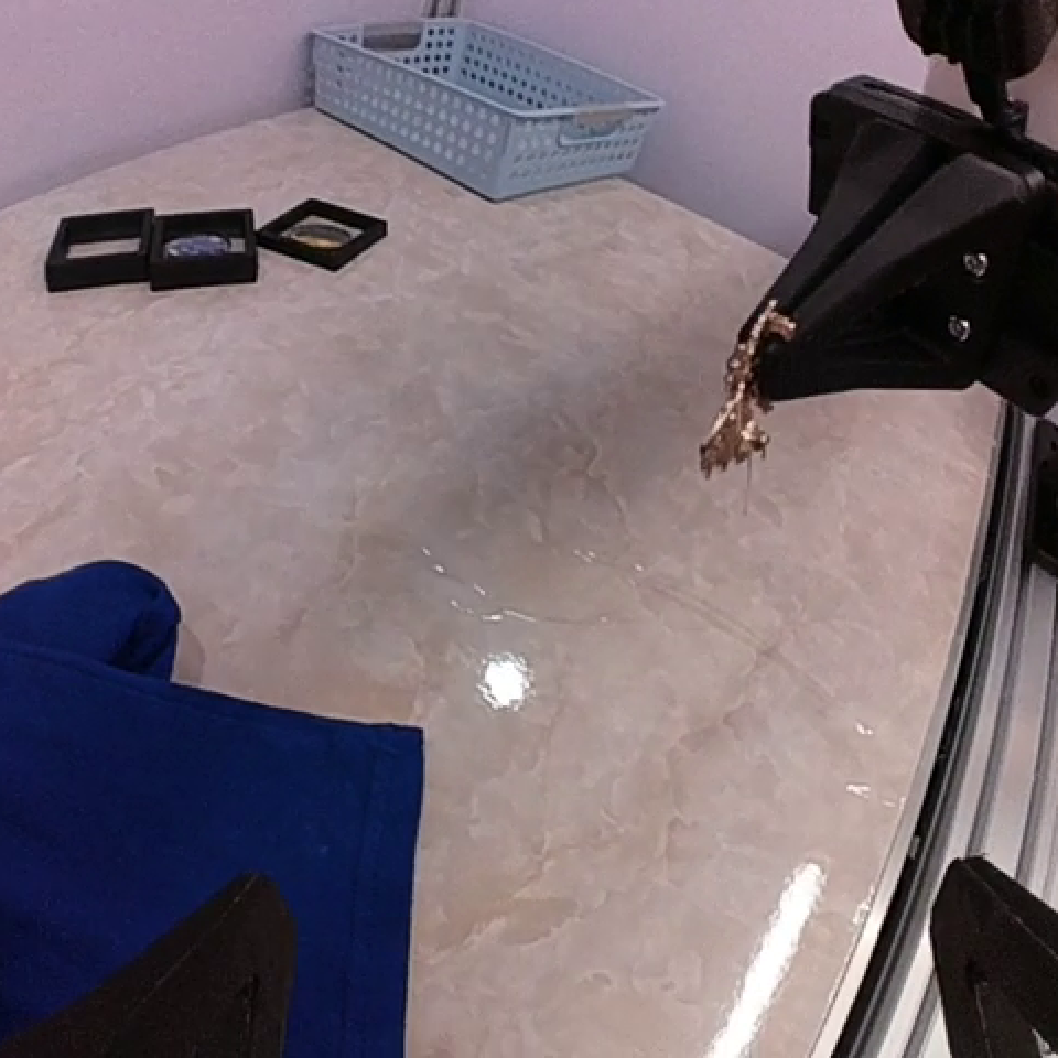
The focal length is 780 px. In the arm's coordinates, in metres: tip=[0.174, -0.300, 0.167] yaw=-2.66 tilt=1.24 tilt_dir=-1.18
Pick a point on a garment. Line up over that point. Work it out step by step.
Garment: at (80, 799)
Where the gripper would land: (468, 1046)
Offset right in the image ≈ -0.135 m
Offset up in the image ≈ 0.051 m
Image right, in the arm's axes = (cos(yaw), sin(yaw)) = (cos(-2.66), sin(-2.66)) = (-0.886, -0.463)
Image up, in the arm's axes = (-sin(yaw), cos(yaw)) = (0.463, -0.886)
Move = offset right × image right + offset up × image up = -0.135 × (-0.886, -0.463) + 0.051 × (0.463, -0.886) = (0.143, 0.017) m
Goal = tip + move = (0.174, -0.300) + (0.143, 0.017) = (0.317, -0.283) m
Distance to move = √(0.143² + 0.017²) = 0.144 m
Lined up before the move (within 0.02 m)? 0.144 ≥ 0.02, so no
